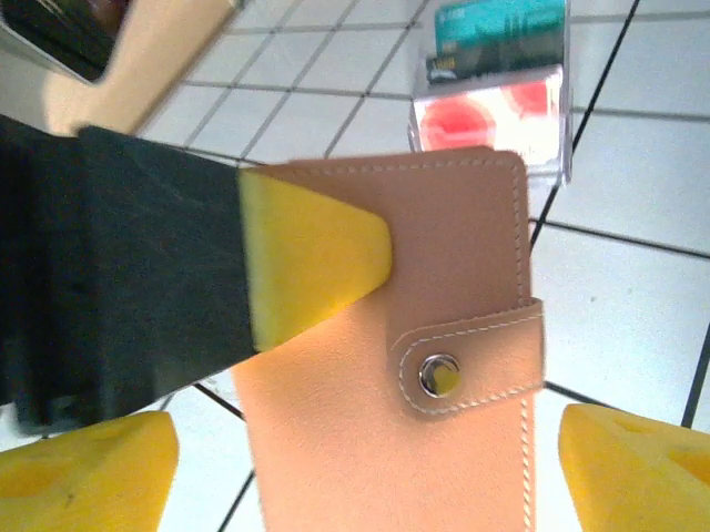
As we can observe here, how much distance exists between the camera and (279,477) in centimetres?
10.6

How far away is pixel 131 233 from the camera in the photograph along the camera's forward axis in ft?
0.278

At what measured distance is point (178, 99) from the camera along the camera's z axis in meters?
0.566

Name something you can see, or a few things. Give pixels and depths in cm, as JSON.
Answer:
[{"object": "card holder", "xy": [366, 421], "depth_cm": 10.3}]

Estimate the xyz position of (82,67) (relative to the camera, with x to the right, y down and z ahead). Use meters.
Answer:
(-0.073, -0.055, 0.116)

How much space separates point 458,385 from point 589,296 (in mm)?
188

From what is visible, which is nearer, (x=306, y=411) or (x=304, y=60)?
(x=306, y=411)

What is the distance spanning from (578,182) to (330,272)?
0.842 ft

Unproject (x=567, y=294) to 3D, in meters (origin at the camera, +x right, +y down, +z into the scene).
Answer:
(0.125, 0.014, 0.256)

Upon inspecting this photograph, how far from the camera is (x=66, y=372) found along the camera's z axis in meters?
0.089

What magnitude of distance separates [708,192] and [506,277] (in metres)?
0.231

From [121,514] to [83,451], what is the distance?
1.3cm

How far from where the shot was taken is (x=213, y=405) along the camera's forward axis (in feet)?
1.021

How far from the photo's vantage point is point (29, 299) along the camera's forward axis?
0.088 meters

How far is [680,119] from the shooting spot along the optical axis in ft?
0.928

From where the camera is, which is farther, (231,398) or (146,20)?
(146,20)

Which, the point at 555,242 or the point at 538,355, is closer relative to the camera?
the point at 538,355

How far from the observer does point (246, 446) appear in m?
0.286
